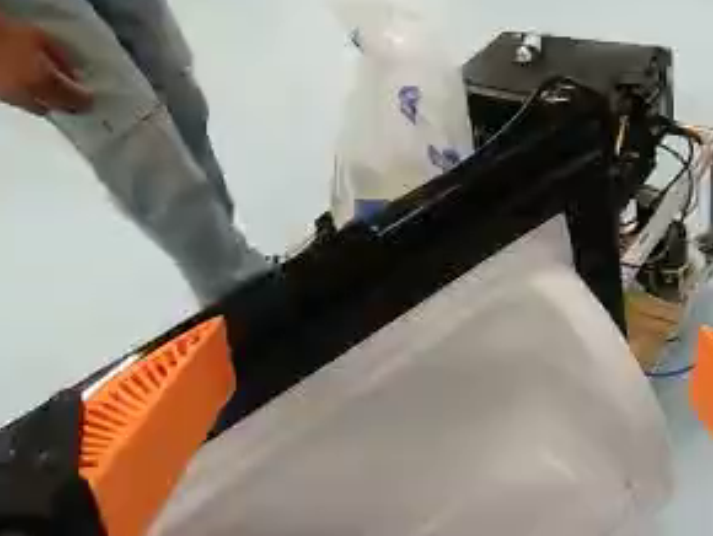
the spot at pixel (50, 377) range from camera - 158 centimetres
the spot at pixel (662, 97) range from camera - 82 centimetres
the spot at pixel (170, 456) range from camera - 16 centimetres
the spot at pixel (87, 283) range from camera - 182 centimetres
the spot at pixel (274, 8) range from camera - 313 centimetres
